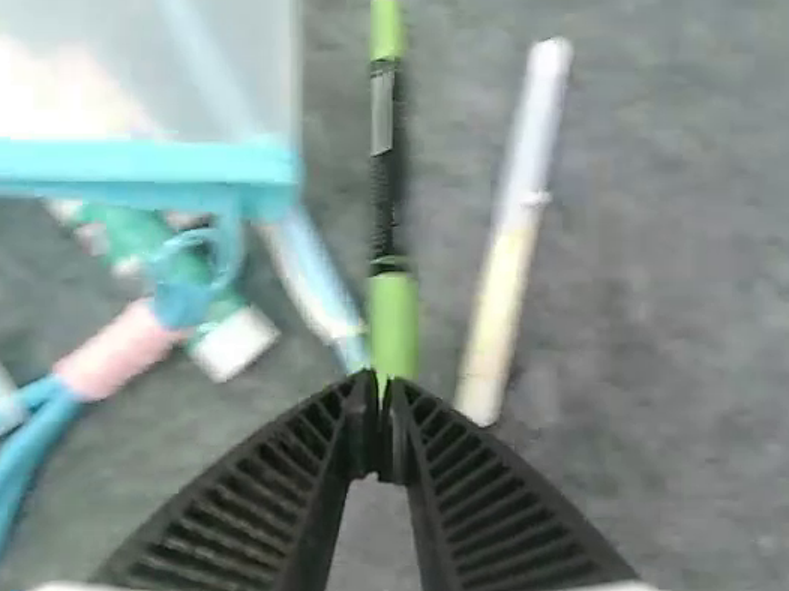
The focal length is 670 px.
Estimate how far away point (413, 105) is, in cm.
23.3
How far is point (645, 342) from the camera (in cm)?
23.3
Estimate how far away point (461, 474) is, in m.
0.105
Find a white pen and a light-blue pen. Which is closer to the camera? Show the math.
White pen: pixel (516, 218), depth ~ 22.8 cm
Light-blue pen: pixel (314, 287), depth ~ 20.5 cm
Compare the depths: 20.5 < 22.8
Closer to the camera: light-blue pen
